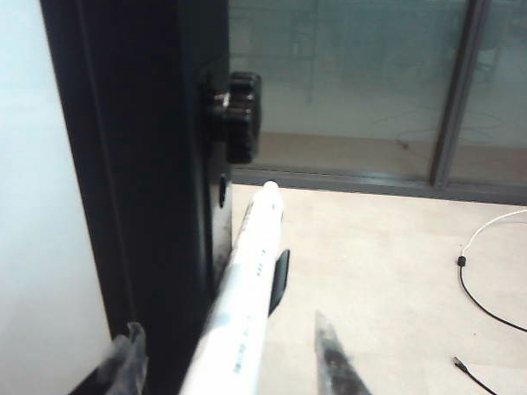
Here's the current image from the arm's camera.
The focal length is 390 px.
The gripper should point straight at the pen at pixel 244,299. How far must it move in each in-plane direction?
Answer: Move the gripper 3 mm right and 4 mm up.
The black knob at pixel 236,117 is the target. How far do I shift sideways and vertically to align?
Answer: Shift 1 mm right and 49 mm up.
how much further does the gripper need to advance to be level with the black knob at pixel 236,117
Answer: The black knob at pixel 236,117 is 21 mm ahead.
